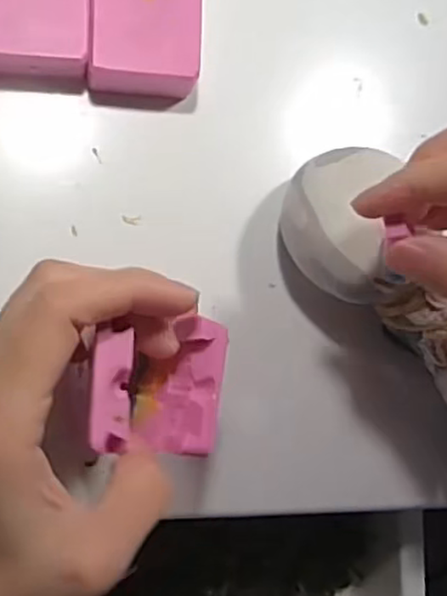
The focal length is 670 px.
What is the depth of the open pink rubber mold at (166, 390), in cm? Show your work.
Opposite edges: (190, 315), (190, 457)
Real size ≈ 4.6 cm
Size in the image = 457 − 315 = 142 px
Distance = focal length × real size / size in the image = 670 × 4.6 / 142 = 21.7 cm
